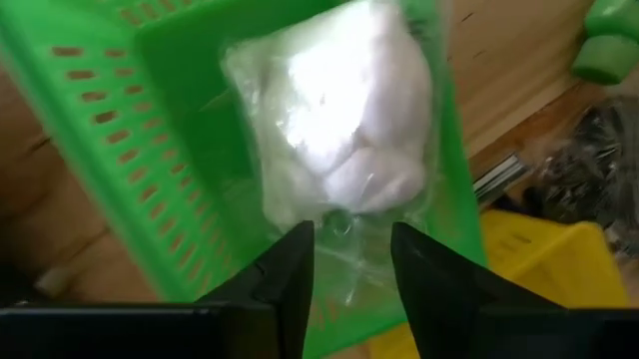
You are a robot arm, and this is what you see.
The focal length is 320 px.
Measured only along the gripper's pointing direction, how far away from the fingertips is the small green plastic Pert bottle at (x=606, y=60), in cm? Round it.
Approx. 7 cm.
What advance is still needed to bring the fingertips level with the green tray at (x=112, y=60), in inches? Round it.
Approx. 1 in.
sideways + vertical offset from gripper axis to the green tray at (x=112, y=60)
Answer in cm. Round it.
Left 9 cm and up 6 cm.
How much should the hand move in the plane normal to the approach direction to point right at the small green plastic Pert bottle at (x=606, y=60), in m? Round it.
Right 0.13 m and up 0.06 m.
